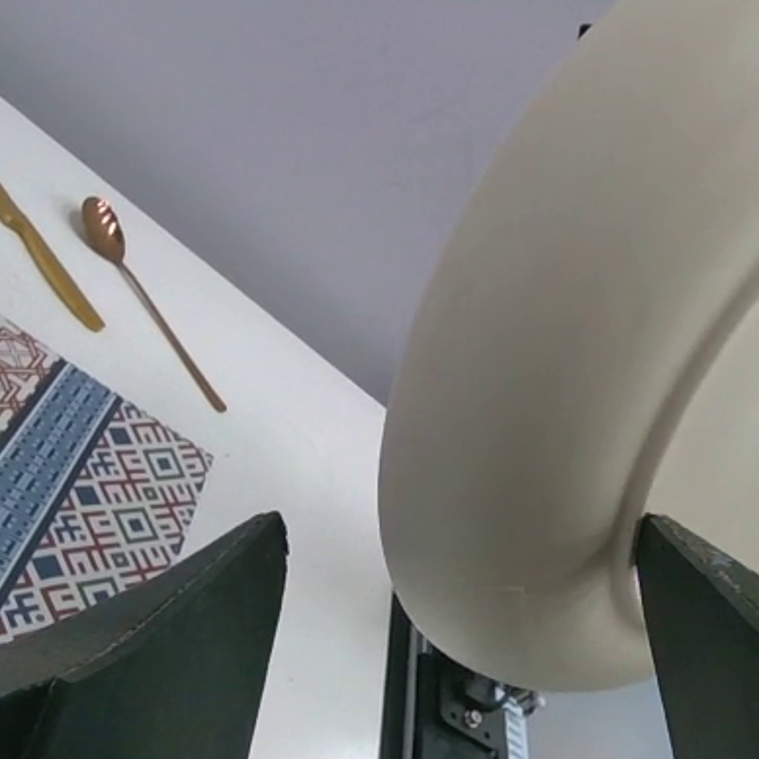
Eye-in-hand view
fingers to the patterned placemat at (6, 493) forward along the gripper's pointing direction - 17 centimetres
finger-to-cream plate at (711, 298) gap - 6 centimetres
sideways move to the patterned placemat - 27 centimetres to the left
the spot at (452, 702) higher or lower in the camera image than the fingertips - lower
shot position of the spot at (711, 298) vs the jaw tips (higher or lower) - higher
